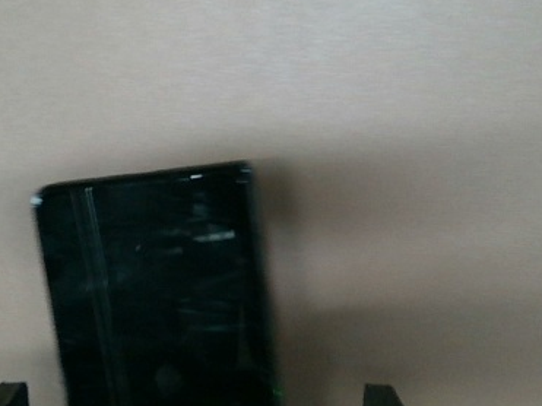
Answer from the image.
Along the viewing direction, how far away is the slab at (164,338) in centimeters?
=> About 17.1 centimetres.
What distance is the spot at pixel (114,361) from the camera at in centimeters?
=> About 17.3 centimetres.
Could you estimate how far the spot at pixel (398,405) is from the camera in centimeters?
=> About 13.9 centimetres.
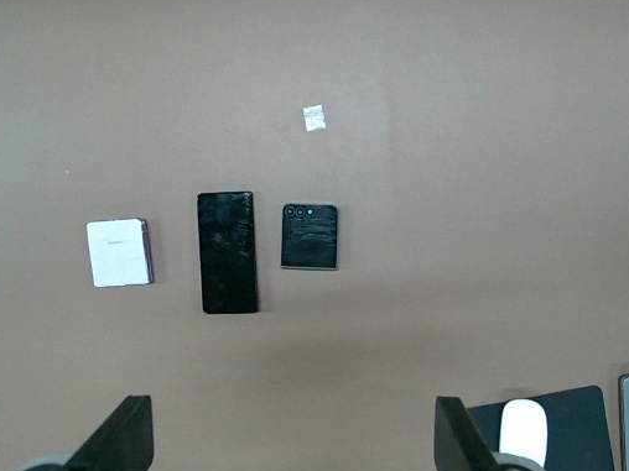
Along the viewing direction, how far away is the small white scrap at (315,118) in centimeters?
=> About 60.2 centimetres.
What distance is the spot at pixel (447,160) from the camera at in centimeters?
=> About 59.9 centimetres.
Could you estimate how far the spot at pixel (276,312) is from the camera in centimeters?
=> About 63.2 centimetres.
